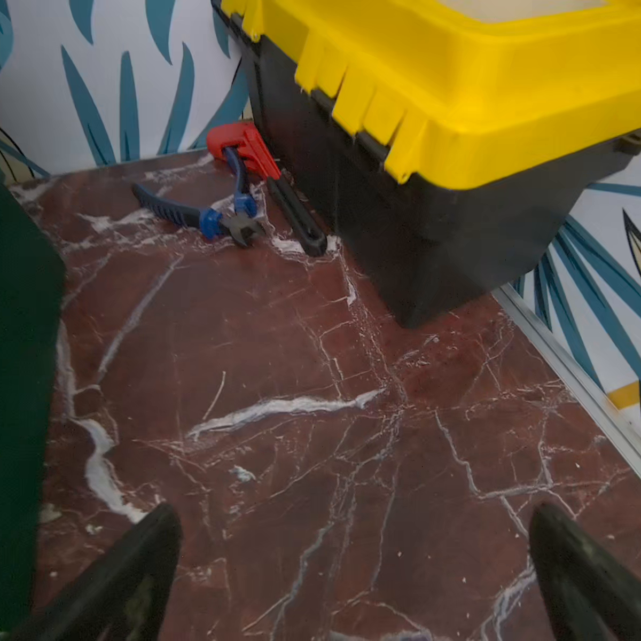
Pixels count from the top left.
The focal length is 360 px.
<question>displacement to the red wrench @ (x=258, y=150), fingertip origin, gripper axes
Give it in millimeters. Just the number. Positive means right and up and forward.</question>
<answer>-108, 62, 374</answer>
